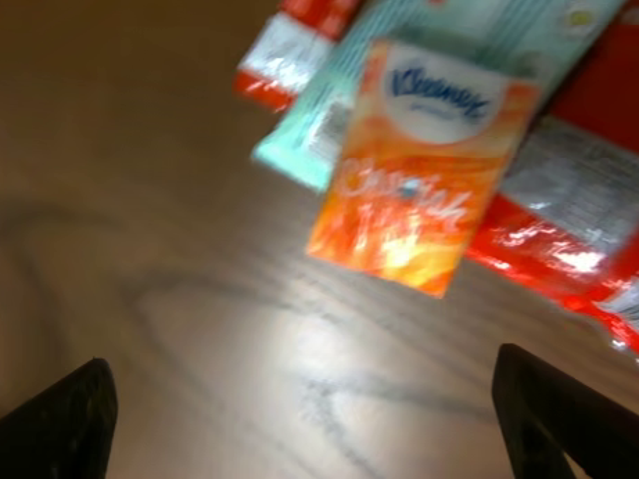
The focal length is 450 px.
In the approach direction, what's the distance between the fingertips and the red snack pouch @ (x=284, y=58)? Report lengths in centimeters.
Looking down the gripper's axis, the fingertips are behind the red snack pouch @ (x=284, y=58) by 12.1 cm.

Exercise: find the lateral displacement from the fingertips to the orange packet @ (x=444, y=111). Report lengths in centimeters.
To be in line with the orange packet @ (x=444, y=111), the fingertips should slide 4.4 cm right.

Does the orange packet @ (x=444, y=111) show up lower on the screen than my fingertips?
No.

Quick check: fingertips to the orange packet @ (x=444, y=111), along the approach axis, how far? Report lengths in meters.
The forward distance from the fingertips along the gripper's pointing direction to the orange packet @ (x=444, y=111) is 0.062 m.

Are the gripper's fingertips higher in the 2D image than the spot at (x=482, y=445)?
Yes.

